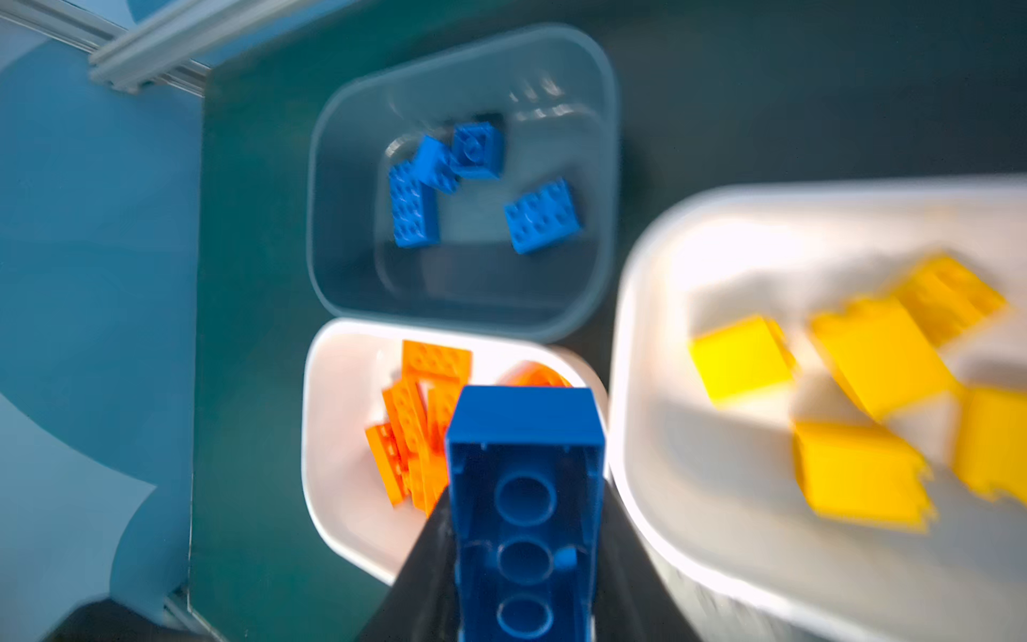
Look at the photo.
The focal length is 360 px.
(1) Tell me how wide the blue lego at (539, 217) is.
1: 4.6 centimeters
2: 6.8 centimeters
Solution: 1
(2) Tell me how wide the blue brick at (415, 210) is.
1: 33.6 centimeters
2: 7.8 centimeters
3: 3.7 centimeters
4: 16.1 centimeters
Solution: 3
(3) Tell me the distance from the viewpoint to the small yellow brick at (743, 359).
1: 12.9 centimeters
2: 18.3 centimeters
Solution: 2
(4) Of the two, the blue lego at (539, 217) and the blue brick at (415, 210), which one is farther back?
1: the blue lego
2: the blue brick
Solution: 2
